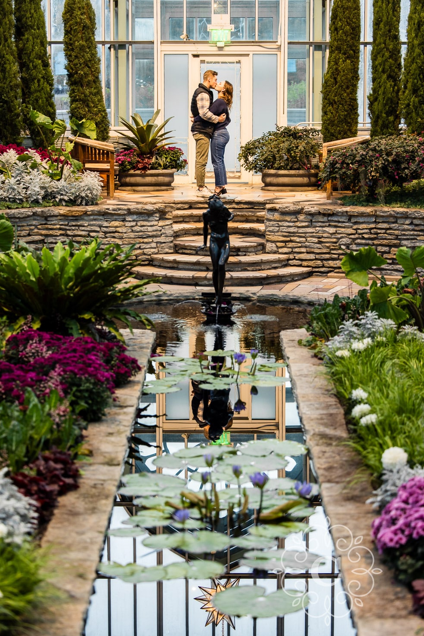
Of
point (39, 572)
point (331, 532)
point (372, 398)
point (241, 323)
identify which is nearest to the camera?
point (39, 572)

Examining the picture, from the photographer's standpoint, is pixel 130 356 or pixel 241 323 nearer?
pixel 130 356

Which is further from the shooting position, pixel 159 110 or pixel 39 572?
pixel 159 110

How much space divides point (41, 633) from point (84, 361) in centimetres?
243

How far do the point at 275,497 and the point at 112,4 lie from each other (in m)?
14.1

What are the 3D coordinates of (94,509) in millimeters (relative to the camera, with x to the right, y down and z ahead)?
(-511, 830, 3676)

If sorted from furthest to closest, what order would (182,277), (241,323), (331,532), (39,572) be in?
(182,277), (241,323), (331,532), (39,572)

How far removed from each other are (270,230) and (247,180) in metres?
4.87

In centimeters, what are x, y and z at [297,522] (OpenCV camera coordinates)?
(38, 90, 375)

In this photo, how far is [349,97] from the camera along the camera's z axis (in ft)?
49.5

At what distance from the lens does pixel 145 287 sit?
9632 millimetres

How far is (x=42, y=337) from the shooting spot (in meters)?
5.42

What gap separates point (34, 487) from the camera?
353 centimetres

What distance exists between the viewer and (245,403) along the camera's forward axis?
5475 millimetres

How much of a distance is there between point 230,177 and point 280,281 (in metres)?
6.02

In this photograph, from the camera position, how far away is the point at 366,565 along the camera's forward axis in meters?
3.24

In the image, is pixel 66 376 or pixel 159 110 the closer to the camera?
pixel 66 376

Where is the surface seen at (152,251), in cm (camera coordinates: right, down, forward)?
(-78, -88, 1122)

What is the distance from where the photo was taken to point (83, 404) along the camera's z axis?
461 cm

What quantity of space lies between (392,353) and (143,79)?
11.8 metres

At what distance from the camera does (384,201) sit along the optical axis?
1137 cm

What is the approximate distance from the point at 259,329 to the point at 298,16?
32.8 ft

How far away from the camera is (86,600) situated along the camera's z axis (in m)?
2.96
